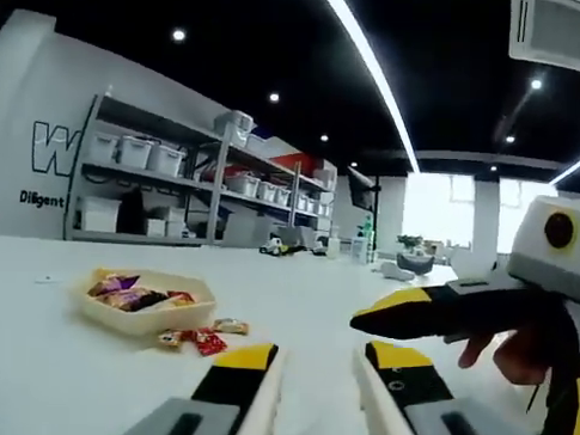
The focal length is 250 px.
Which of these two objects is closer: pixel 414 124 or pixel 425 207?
pixel 414 124

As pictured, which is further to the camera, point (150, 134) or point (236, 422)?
point (150, 134)

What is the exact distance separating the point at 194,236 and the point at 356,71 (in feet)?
8.795

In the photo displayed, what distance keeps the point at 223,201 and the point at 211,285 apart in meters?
2.958

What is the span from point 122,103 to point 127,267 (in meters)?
1.870

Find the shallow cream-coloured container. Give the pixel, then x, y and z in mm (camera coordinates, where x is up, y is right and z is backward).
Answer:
[148, 302], at (-86, -152, -226)

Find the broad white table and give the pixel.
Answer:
(42, 341)

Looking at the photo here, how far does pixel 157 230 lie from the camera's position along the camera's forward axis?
2271mm

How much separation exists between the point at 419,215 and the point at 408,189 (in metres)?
0.694

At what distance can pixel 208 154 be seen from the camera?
10.201ft

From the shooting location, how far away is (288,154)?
464.4 centimetres

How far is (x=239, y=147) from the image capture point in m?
2.806

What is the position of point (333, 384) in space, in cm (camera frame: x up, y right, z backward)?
(-13.5, 3.1, -17.0)

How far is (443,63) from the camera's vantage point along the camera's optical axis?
2.111 meters

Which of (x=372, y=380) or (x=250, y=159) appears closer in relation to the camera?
(x=372, y=380)

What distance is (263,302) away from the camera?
403mm

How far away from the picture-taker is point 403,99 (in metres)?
3.118

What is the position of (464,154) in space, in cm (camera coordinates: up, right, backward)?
(135.6, 349.1, -412.4)

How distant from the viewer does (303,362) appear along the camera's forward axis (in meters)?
0.207
